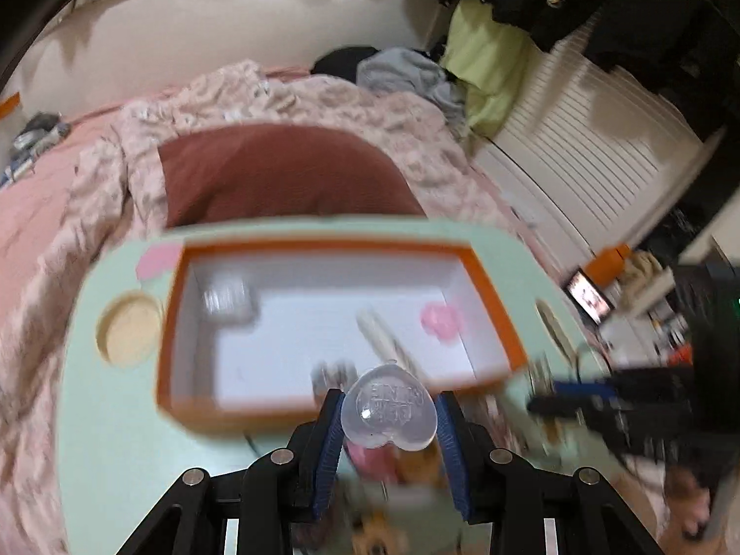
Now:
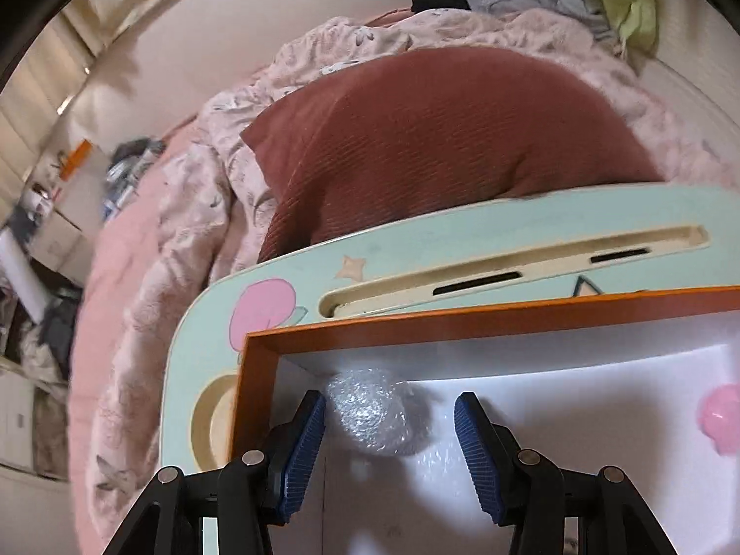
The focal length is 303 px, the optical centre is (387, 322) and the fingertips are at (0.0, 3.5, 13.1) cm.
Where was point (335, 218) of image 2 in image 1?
[214, 214]
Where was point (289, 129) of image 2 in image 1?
[197, 158]
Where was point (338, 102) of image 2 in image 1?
[236, 151]
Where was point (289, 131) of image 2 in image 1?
[196, 159]
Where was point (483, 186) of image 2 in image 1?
[300, 207]
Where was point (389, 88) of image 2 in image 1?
[268, 147]
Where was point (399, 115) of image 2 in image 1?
[266, 164]
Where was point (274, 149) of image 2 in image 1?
[182, 168]
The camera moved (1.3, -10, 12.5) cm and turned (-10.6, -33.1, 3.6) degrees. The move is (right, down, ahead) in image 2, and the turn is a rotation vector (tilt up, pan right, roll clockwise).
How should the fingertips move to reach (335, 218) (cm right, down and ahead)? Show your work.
In image 1: (214, 214)
Lens distortion: too large to triangulate
Depth ≈ 19.4 cm
Right of the camera ≈ -3.6 cm
Down from the camera ≈ -7.1 cm
Offset = (right, down, depth) - fingertips = (-3.6, -7.1, 19.4) - (0.0, 3.5, 13.1) = (-3.6, -10.6, 6.3) cm
Would the fingertips close on that exact spot? no
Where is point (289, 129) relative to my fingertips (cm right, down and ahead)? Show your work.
In image 1: (197, 158)
Lens distortion: too large to triangulate
Depth ≈ 21.4 cm
Right of the camera ≈ -8.5 cm
Down from the camera ≈ -16.8 cm
Offset = (right, down, depth) - fingertips = (-8.5, -16.8, 21.4) - (0.0, 3.5, 13.1) = (-8.5, -20.3, 8.3) cm
Would the fingertips close on that exact spot? no
